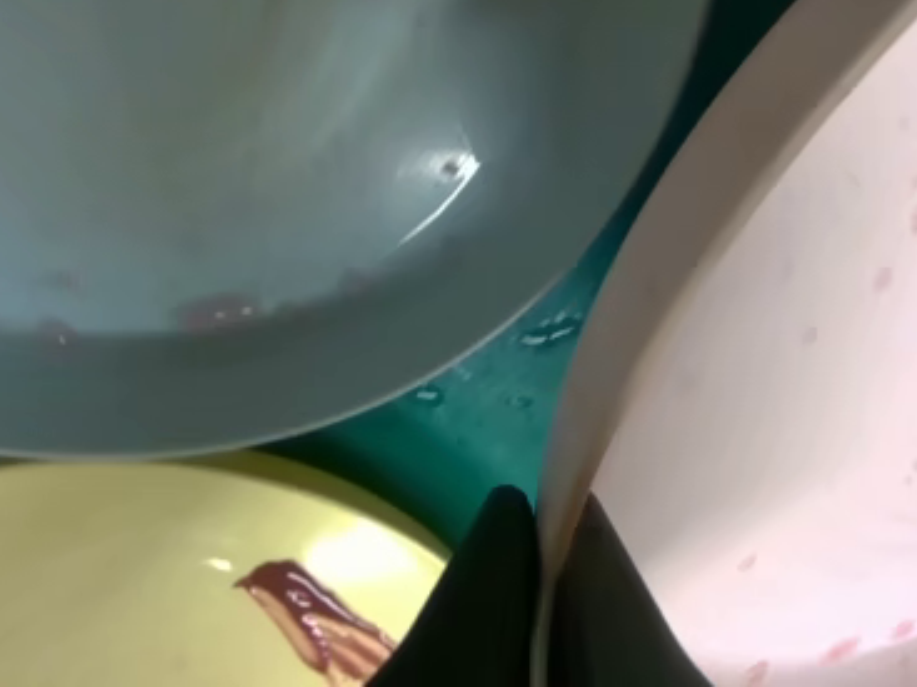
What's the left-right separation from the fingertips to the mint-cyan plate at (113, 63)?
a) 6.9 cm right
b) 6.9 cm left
b) 6.9 cm left

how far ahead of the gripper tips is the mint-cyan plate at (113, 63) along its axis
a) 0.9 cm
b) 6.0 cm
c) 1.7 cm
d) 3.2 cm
b) 6.0 cm

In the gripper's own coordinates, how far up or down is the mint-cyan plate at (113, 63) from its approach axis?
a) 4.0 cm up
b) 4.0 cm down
a) 4.0 cm up

